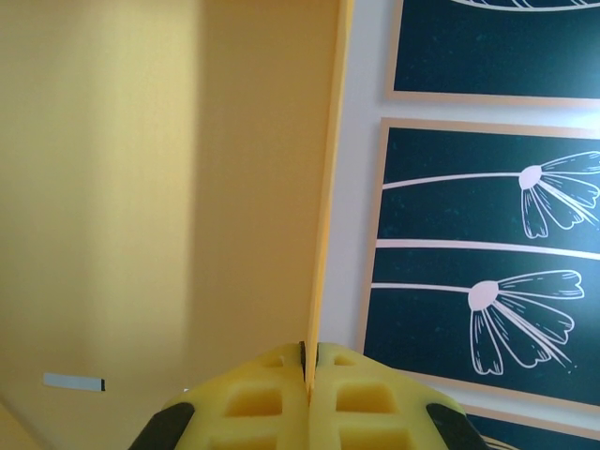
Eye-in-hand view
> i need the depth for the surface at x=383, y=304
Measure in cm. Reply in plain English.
Estimated at 47.7 centimetres.
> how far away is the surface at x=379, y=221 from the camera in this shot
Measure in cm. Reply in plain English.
The camera is 46.4 centimetres from the surface at x=379, y=221.
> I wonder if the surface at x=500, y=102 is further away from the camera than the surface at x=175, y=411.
yes
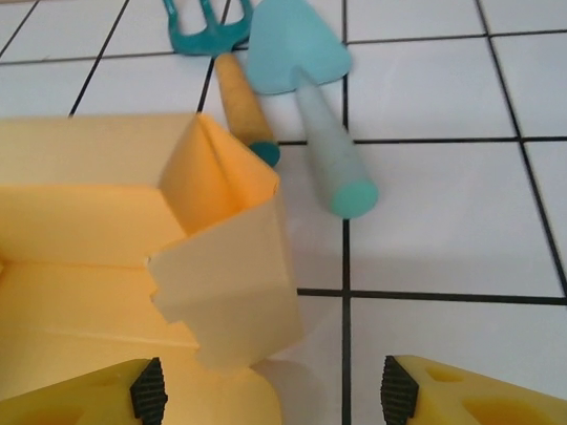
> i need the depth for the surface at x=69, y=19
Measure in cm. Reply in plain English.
Estimated at 37.7 centimetres.
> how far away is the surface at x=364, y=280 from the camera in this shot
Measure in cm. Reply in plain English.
The camera is 20.6 centimetres from the surface at x=364, y=280.
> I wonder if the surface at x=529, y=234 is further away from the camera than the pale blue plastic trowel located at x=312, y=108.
no
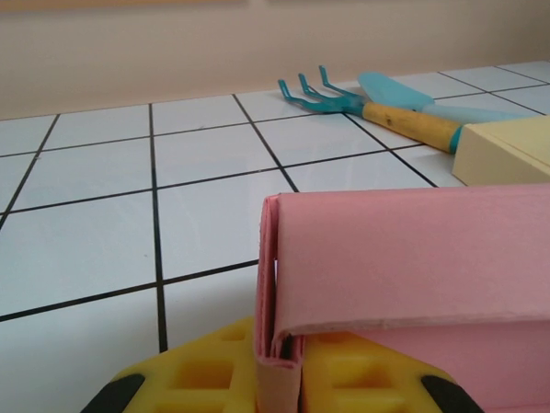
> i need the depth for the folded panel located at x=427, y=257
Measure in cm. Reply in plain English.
Estimated at 6.5 centimetres.
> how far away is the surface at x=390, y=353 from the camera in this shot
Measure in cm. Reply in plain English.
The camera is 7.1 centimetres from the surface at x=390, y=353.
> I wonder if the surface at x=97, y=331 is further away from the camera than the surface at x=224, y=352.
yes
